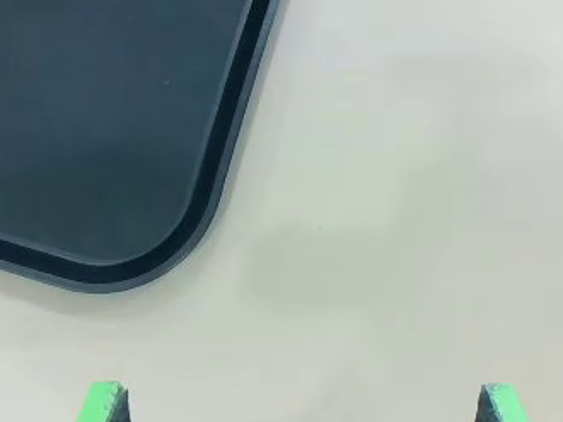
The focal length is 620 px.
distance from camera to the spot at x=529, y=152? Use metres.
0.339 m.
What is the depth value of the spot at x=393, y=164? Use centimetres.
32.9 cm.
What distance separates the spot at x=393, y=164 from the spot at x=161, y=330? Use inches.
5.9 in.
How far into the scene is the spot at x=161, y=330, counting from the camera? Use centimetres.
30.0 cm.
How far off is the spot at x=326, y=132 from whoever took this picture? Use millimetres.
328 mm.
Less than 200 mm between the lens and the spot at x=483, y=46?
No.
